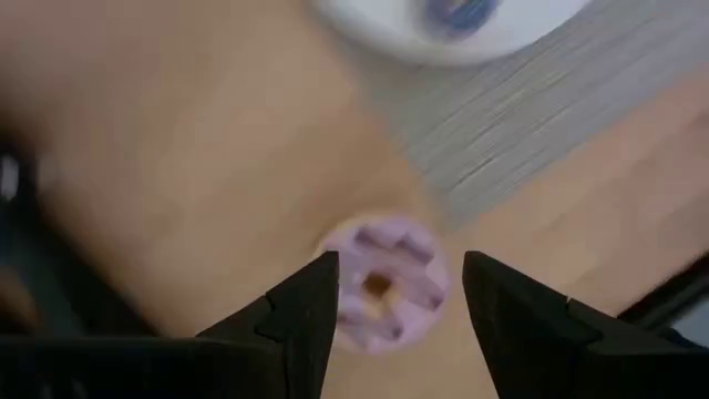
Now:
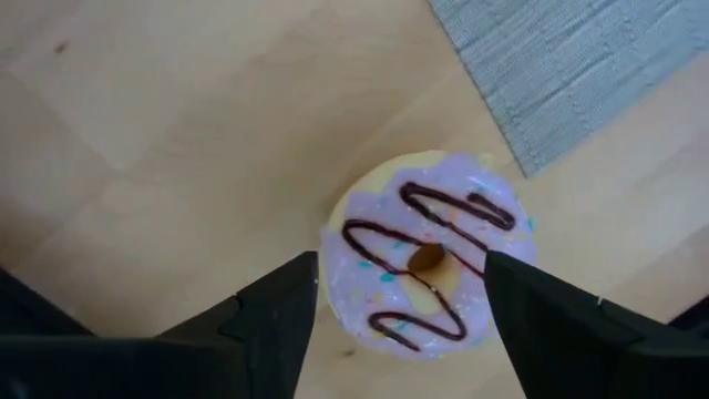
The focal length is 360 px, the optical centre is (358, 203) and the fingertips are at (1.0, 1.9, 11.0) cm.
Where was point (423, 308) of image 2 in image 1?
[372, 316]
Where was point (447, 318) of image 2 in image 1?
[389, 323]
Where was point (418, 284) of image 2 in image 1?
[369, 299]
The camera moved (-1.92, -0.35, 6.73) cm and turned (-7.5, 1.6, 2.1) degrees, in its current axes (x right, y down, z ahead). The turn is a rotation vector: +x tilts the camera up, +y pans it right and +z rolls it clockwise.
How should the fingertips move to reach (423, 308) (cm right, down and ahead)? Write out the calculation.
In image 1: (372, 316)
Lens distortion: small
With the camera's turn undone = (372, 316) rotated by (7.5, -1.6, -2.1) degrees = (365, 266)
Parallax in x = 365 - 423 = -58 px
Pixels from centre = 365 - 358 = 7 px
Depth = (focal length * move right - pixels from centre * move ahead) / parallax = (360 * (-1.92) - 7 * 6.73) / (-58) = (-691.2 - 47.11) / (-58) = -738.31 / (-58) = 12.7 cm
Right of the camera = (x - centre x) * depth / focal length = (423 - 358) * 12.7 / 360 = 2.3 cm
Down from the camera = (y - centre y) * depth / focal length = (308 - 203) * 12.7 / 360 = 3.7 cm
From the fingertips = (right, down, depth) - fingertips = (2.3, 3.7, 12.7) - (1.0, 1.9, 11.0) = (1.3, 1.8, 1.7) cm
Between the fingers? no
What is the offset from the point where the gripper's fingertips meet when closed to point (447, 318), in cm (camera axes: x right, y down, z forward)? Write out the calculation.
In image 1: (389, 323)
Lens distortion: small
With the camera's turn undone = (389, 323) rotated by (7.5, -1.6, -2.1) degrees = (381, 271)
Parallax in x = 381 - 447 = -66 px
Pixels from centre = 381 - 358 = 23 px
Depth = (focal length * move right - pixels from centre * move ahead) / parallax = (360 * (-1.92) - 23 * 6.73) / (-66) = (-691.2 - 154.79) / (-66) = -845.99 / (-66) = 12.8 cm
Right of the camera = (x - centre x) * depth / focal length = (447 - 358) * 12.8 / 360 = 3.2 cm
Down from the camera = (y - centre y) * depth / focal length = (318 - 203) * 12.8 / 360 = 4.1 cm
From the fingertips = (right, down, depth) - fingertips = (3.2, 4.1, 12.8) - (1.0, 1.9, 11.0) = (2.2, 2.2, 1.8) cm
Between the fingers? no
